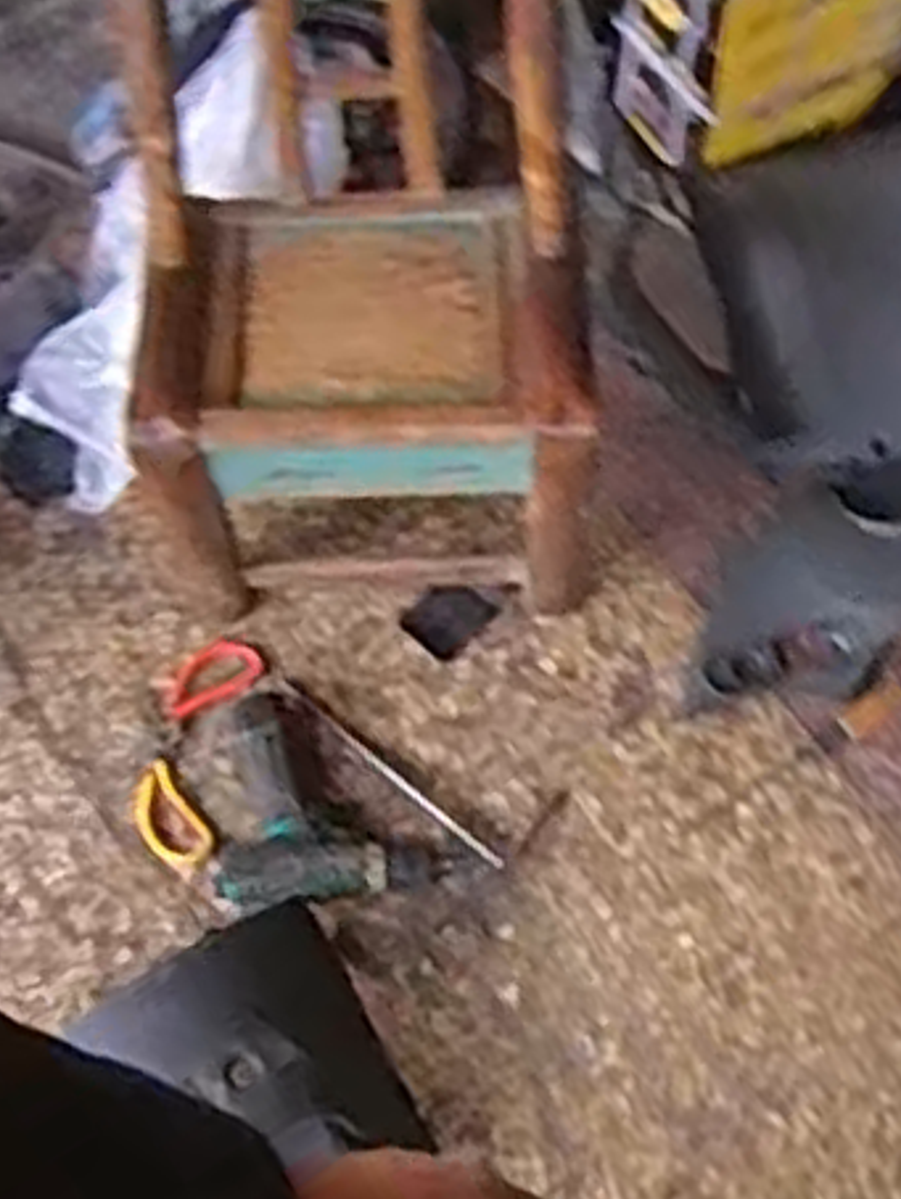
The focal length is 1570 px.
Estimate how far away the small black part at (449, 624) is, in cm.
153.9
